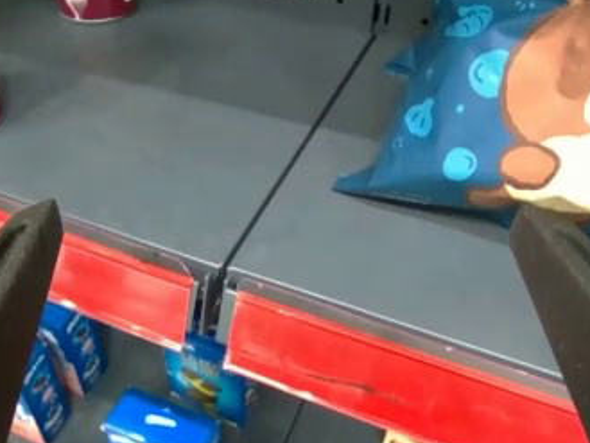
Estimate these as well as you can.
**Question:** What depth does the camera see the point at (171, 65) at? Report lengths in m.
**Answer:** 0.423 m

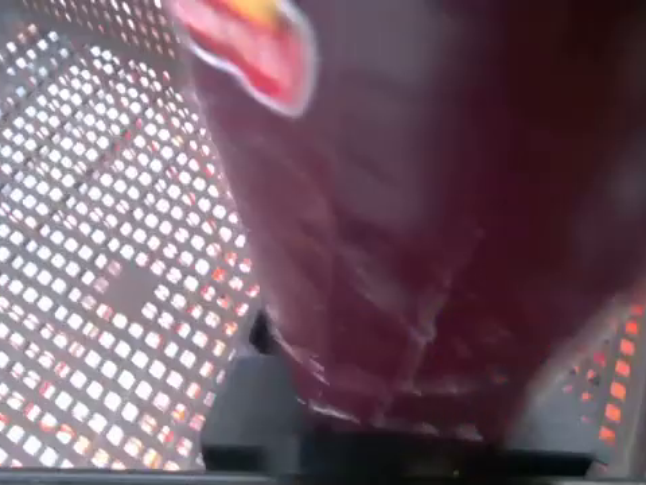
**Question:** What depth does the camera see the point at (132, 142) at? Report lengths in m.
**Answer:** 0.257 m

